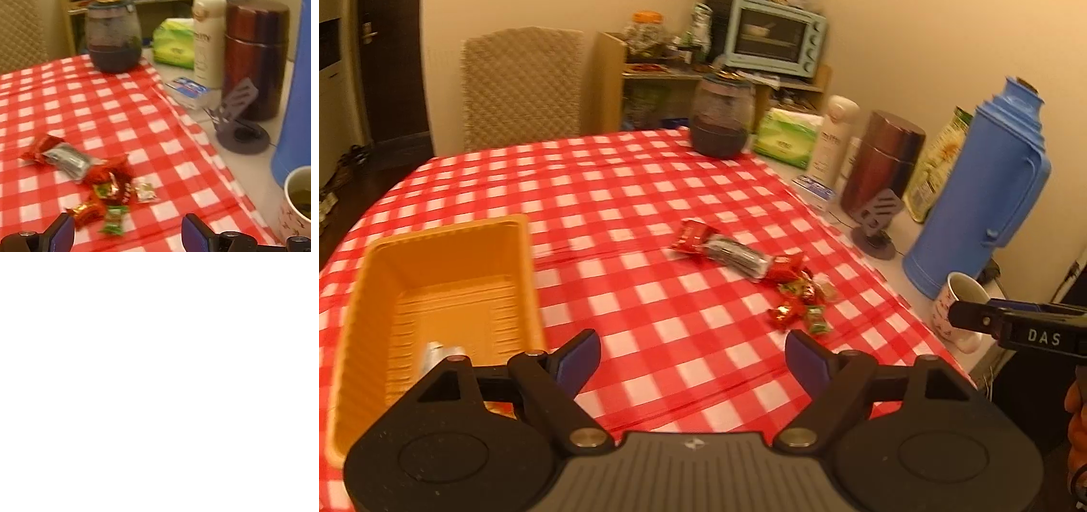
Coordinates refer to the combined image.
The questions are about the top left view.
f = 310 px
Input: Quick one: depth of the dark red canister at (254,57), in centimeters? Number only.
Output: 47.0
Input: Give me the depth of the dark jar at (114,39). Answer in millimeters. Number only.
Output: 653
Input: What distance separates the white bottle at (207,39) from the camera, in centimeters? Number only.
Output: 56.7
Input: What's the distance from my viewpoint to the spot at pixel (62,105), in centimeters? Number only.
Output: 59.4
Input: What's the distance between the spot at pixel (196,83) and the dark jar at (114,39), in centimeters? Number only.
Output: 20.9
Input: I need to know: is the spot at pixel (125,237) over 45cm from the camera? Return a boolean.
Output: false
